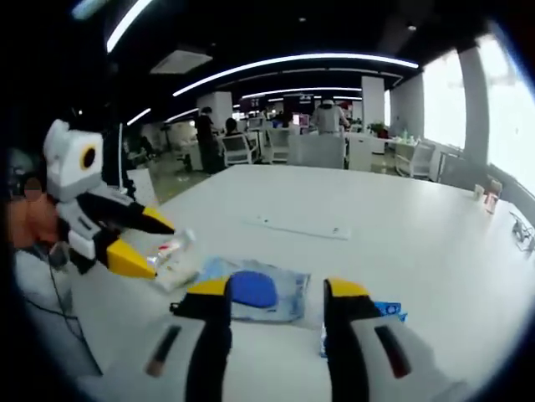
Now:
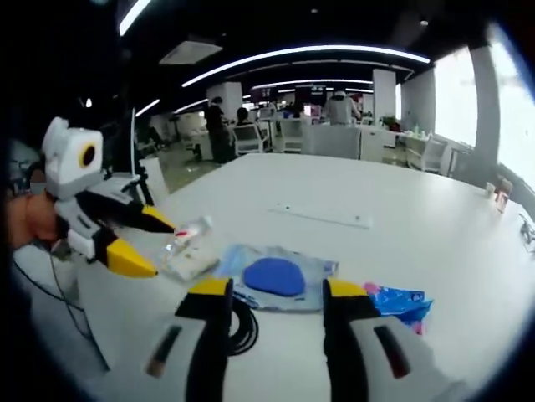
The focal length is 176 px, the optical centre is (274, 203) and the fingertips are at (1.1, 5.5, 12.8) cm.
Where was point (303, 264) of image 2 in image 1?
[277, 276]
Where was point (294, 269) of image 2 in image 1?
[268, 281]
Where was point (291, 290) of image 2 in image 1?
[264, 301]
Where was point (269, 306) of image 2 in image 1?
[242, 317]
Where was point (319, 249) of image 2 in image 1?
[294, 261]
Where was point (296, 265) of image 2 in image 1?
[270, 278]
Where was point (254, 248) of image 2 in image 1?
[231, 261]
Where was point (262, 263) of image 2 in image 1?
[238, 276]
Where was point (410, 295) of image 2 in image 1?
[384, 307]
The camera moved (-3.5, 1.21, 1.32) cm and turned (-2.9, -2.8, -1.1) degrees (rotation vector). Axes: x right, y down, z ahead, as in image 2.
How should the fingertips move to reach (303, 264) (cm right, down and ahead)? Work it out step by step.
In image 1: (277, 276)
Lens distortion: too large to triangulate
Depth ≈ 30.5 cm
Right of the camera ≈ 5.3 cm
Down from the camera ≈ 11.2 cm
Offset = (right, down, depth) - fingertips = (5.3, 11.2, 30.5) - (1.1, 5.5, 12.8) = (4.2, 5.7, 17.7) cm
Between the fingers? no
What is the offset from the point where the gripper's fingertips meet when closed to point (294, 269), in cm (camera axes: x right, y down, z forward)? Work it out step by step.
In image 1: (268, 281)
Lens distortion: too large to triangulate
Depth ≈ 29.4 cm
Right of the camera ≈ 3.5 cm
Down from the camera ≈ 11.7 cm
Offset = (right, down, depth) - fingertips = (3.5, 11.7, 29.4) - (1.1, 5.5, 12.8) = (2.4, 6.2, 16.6) cm
Between the fingers? no
